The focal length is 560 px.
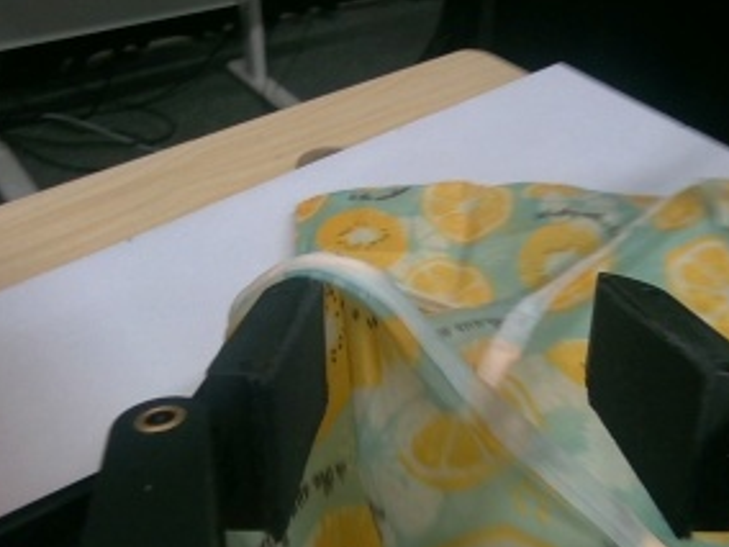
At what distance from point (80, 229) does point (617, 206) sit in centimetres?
32.9

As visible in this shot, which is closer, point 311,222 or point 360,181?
point 311,222

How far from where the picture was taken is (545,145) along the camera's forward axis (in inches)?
16.04

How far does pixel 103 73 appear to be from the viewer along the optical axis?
5.948 ft

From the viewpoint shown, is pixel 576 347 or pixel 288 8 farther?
pixel 288 8

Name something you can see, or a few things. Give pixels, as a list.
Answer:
- pale hem (378, 294)

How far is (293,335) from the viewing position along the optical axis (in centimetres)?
8.2

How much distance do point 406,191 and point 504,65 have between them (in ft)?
0.91

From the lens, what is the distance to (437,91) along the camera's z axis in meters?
0.50

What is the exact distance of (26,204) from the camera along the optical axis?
0.37 m

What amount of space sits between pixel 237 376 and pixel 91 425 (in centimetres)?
20.2

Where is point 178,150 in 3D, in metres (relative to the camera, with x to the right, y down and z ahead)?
(-0.134, -0.089, 0.416)

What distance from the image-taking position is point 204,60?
6.359 ft

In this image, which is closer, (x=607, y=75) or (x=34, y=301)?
(x=34, y=301)

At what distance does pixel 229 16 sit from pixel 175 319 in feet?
6.61

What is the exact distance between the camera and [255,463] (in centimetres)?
7.1

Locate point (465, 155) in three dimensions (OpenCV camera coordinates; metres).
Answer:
(0.072, -0.084, 0.392)

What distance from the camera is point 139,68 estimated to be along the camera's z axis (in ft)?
6.10
